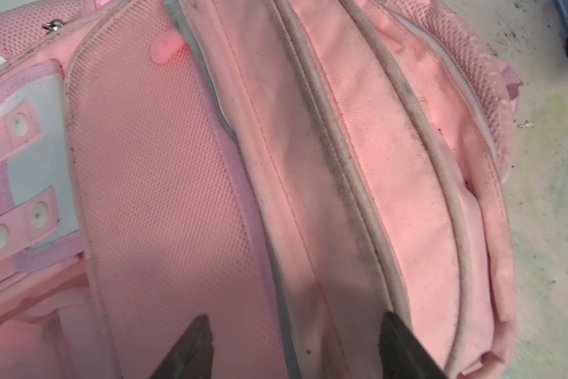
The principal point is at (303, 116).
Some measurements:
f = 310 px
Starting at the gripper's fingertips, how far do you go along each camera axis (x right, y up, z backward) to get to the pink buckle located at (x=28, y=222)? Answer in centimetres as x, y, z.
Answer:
[-16.6, 0.6, -10.4]
